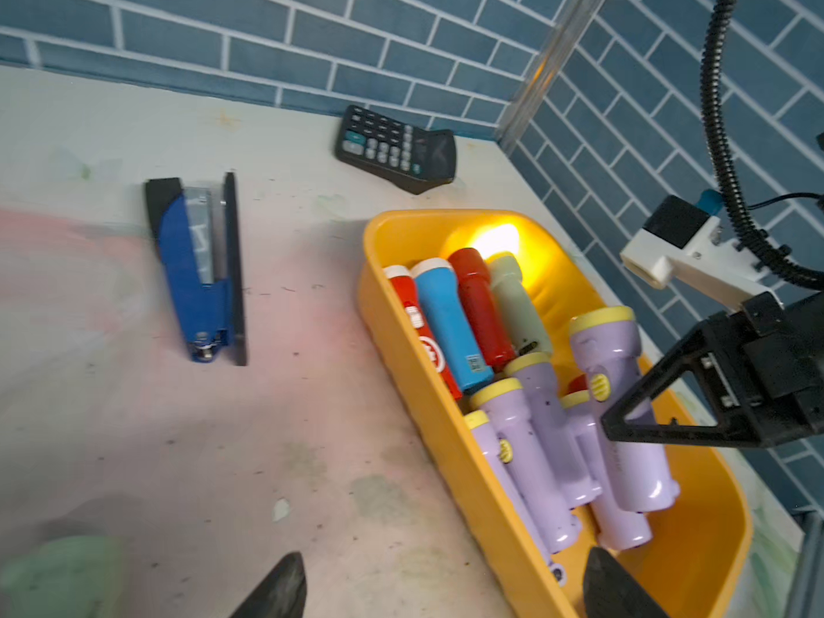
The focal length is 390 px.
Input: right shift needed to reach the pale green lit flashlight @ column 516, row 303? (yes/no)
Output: yes
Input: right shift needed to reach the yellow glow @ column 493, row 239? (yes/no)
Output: yes
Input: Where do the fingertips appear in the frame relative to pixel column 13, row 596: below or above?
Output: above
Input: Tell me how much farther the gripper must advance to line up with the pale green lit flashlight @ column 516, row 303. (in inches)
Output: 11.6 inches
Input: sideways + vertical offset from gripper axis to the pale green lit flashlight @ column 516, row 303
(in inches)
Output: 2.8 inches right, then 2.5 inches down
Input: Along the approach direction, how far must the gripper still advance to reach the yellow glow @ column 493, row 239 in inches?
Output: 13.8 inches
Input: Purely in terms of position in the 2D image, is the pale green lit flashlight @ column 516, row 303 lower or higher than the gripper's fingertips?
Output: higher
